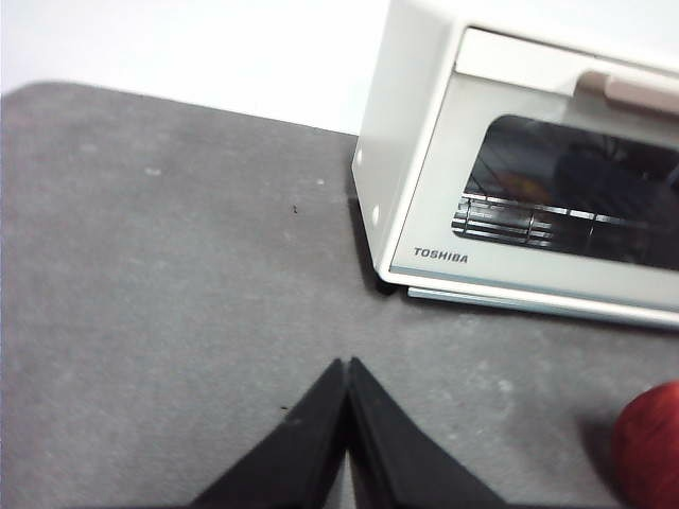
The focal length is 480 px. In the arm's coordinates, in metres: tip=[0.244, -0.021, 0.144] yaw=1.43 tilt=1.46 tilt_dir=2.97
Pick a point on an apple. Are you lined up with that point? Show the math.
Apple: pixel (644, 444)
Spot straight below the gripper: below the picture
Offset right in the picture ≈ 0.178 m
Offset up in the picture ≈ 0.084 m
Picture right, in the arm's axes = (cos(yaw), sin(yaw)) = (cos(1.43), sin(1.43)) = (0.140, 0.990)
Picture up, in the arm's axes = (-sin(yaw), cos(yaw)) = (-0.990, 0.140)
Move = offset right · picture right + offset up · picture up = 0.178 · (0.140, 0.990) + 0.084 · (-0.990, 0.140) = (-0.058, 0.188) m
Target = tip + move = (0.244, -0.021) + (-0.058, 0.188) = (0.186, 0.167) m
Length of the move = √((-0.058)² + 0.188²) = 0.197 m
Lined up (within 0.02 m)? 0.197 ≥ 0.02, so no
